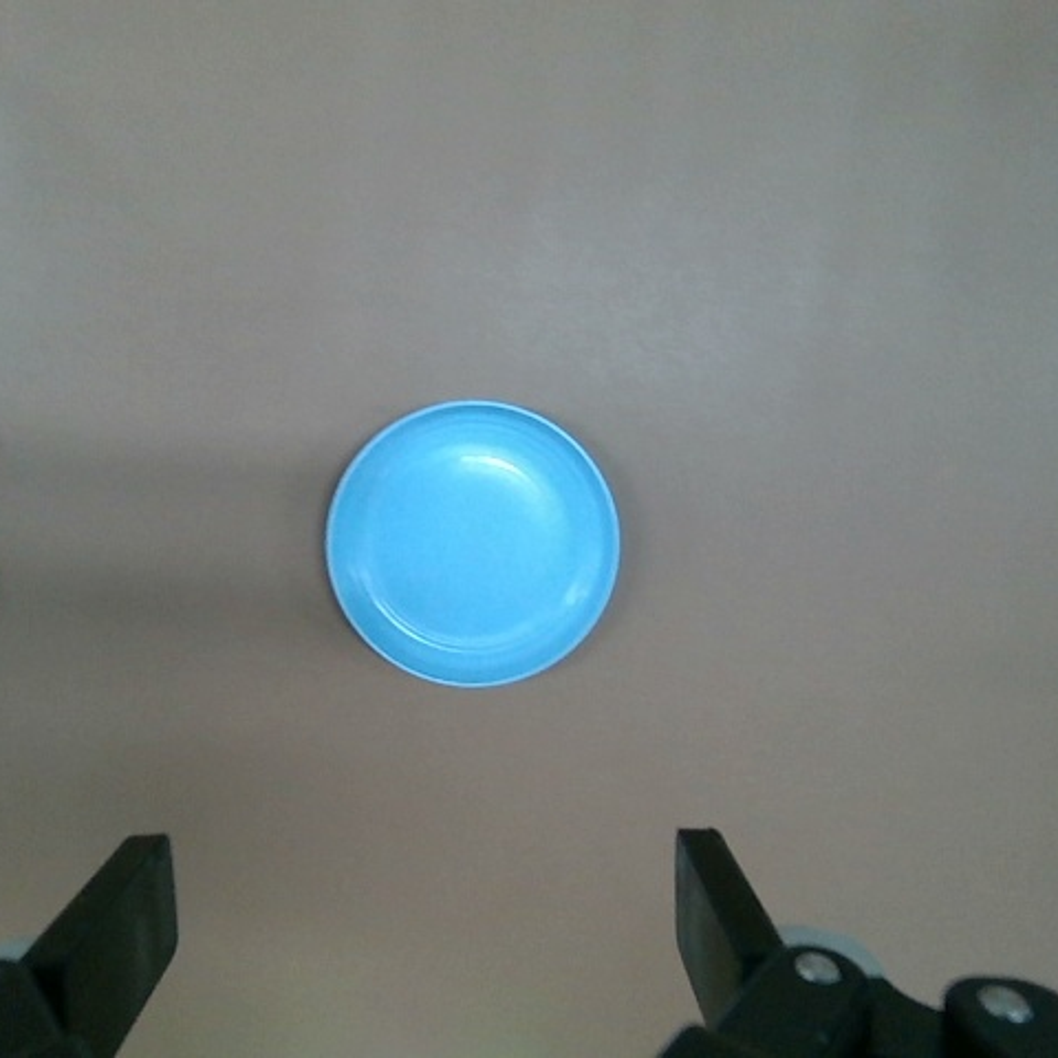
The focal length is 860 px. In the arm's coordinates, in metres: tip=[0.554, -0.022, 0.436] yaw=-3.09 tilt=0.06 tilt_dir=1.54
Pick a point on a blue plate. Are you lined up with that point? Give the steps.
Blue plate: at (470, 527)
Where the gripper would land: (465, 511)
Gap right in the image ≈ 0.003 m
Gap up in the image ≈ -0.011 m
Image right, in the arm's axes = (cos(yaw), sin(yaw)) = (cos(-3.09), sin(-3.09)) = (-0.999, -0.052)
Image up, in the arm's axes = (-sin(yaw), cos(yaw)) = (0.052, -0.999)
Move = gap right × image right + gap up × image up = 0.003 × (-0.999, -0.052) + (-0.011) × (0.052, -0.999) = (-0.004, 0.011) m
Target = tip + move = (0.554, -0.022) + (-0.004, 0.011) = (0.550, -0.011) m
Length of the move = √((-0.004)² + 0.011²) = 0.012 m
Lined up (within 0.02 m)? 0.012 < 0.02, so yes
